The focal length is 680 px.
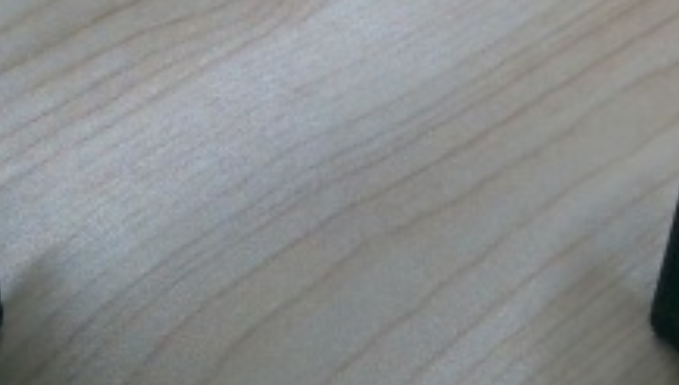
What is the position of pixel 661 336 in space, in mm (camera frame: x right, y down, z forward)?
(45, 20, 99)

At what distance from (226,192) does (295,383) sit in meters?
0.030

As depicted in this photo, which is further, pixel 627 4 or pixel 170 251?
pixel 627 4

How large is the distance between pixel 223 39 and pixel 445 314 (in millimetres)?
57

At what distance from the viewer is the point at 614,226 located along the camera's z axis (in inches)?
4.16

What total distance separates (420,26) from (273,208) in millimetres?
42

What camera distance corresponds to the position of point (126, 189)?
0.100 metres

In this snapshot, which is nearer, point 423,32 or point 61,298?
point 61,298

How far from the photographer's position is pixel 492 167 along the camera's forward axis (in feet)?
0.354

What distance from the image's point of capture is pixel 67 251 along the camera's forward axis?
0.096 meters

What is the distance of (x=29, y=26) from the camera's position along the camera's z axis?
4.34 inches

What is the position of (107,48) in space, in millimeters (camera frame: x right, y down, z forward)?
(-39, -24, 110)

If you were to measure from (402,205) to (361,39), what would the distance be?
3.1cm

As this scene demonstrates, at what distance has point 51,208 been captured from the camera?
0.322 ft

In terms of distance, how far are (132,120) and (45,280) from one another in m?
0.028

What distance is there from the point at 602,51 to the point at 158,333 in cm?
8.6

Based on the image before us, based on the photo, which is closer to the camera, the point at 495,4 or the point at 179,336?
the point at 179,336

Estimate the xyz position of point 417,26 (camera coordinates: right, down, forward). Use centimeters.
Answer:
(1.3, -2.8, 11.7)

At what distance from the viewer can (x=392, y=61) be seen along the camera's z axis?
114 mm

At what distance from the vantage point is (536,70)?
11.6 centimetres

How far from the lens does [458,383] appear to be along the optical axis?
9.4cm
